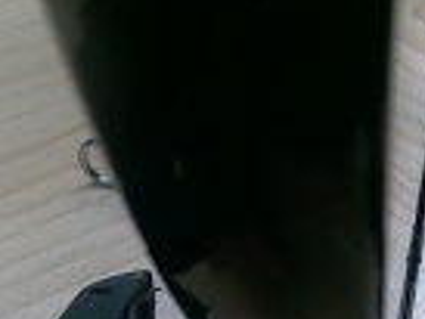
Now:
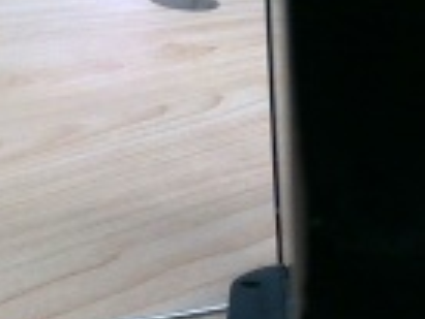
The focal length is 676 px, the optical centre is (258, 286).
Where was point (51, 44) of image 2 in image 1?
out of view
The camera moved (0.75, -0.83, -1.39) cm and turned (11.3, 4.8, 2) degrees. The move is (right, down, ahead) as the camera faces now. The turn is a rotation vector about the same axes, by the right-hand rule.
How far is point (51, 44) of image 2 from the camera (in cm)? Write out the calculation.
In image 1: out of view, so can't triangulate
Estimated depth ≈ 37.3 cm
